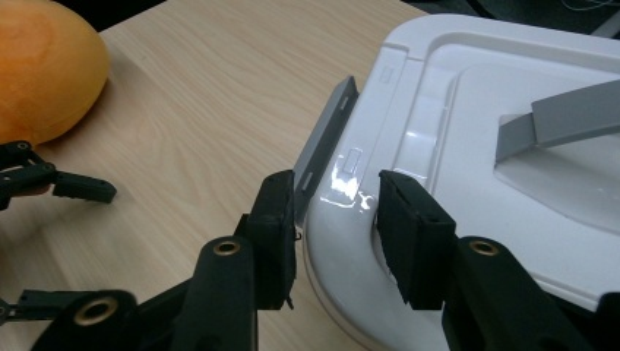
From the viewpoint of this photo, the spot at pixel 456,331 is 66 mm away.
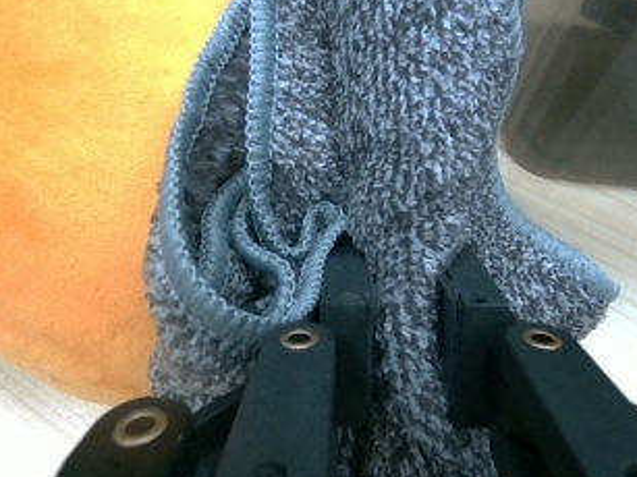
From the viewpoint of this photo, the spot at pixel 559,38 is 161 mm away.
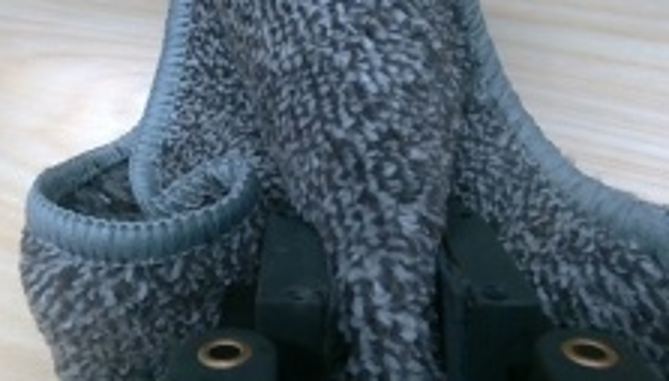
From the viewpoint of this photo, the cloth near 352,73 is 89 mm away.
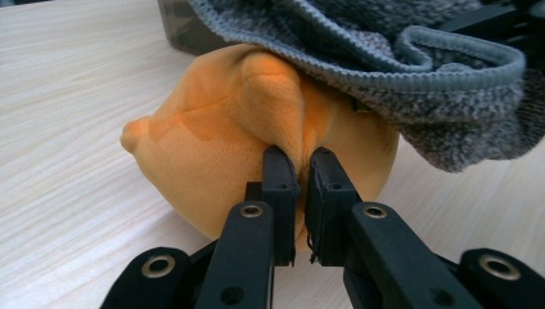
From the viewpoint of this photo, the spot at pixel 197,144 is 109 mm away.
